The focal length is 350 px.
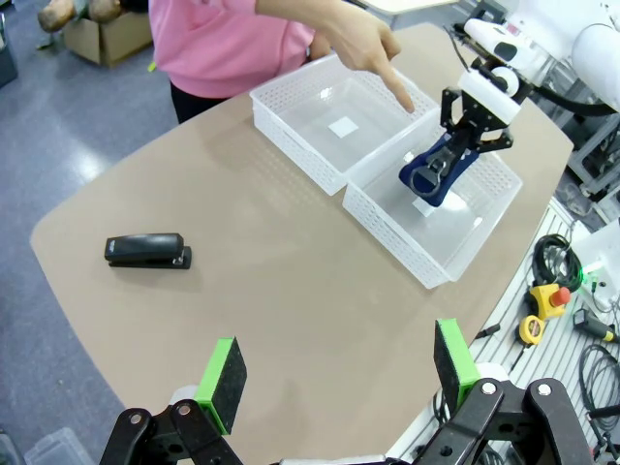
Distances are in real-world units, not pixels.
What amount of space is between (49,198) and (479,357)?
1859 mm

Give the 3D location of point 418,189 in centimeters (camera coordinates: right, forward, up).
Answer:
(15.4, 48.7, 7.0)

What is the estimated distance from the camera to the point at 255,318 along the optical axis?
455 mm

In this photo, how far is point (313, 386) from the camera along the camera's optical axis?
1.409 feet

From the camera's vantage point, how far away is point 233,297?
46.1cm

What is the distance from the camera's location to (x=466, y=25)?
0.36 m

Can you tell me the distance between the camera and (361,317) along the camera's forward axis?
0.48 metres

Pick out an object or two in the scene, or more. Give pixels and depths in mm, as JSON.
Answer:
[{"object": "stapler", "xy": [148, 250], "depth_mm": 416}]

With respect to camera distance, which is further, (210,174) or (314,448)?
(210,174)

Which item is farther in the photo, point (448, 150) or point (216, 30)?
point (216, 30)

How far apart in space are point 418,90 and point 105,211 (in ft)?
1.96

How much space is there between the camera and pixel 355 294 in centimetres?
49.6

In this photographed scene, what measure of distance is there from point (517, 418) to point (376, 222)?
0.44 m

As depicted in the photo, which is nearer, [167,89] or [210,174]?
[210,174]

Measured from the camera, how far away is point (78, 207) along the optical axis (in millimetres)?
468

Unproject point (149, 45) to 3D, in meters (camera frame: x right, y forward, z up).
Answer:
(-1.092, 1.948, 1.302)

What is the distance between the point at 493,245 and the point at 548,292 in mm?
245

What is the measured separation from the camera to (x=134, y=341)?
0.41 metres
